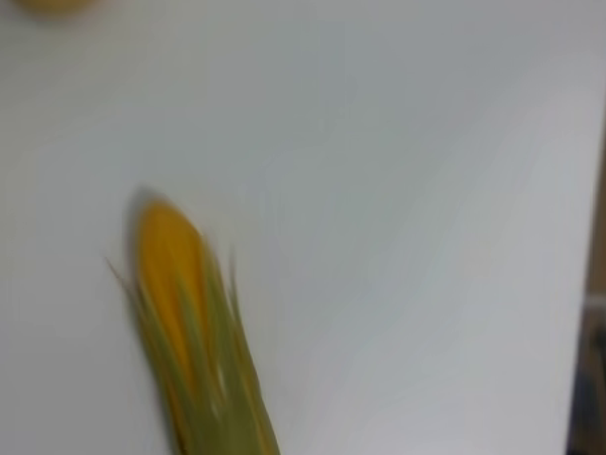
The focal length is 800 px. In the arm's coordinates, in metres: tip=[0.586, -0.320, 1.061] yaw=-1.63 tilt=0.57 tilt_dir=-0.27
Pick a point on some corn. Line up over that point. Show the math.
Corn: pixel (199, 357)
Going straight down, the gripper lands at: (222, 330)
Error right in the picture ~ -0.010 m
Error up in the picture ~ -0.013 m
Picture right, in the arm's axes = (cos(yaw), sin(yaw)) = (cos(-1.63), sin(-1.63)) = (-0.059, -0.998)
Picture up, in the arm's axes = (-sin(yaw), cos(yaw)) = (0.998, -0.059)
Move = error right * picture right + error up * picture up = -0.010 * (-0.059, -0.998) + (-0.013) * (0.998, -0.059) = (-0.012, 0.011) m
New position = tip + move = (0.586, -0.320) + (-0.012, 0.011) = (0.574, -0.309) m
Distance to move = sqrt((-0.012)**2 + 0.011**2) = 0.016 m
Already lined up (within 0.02 m)? 0.016 < 0.02, so yes
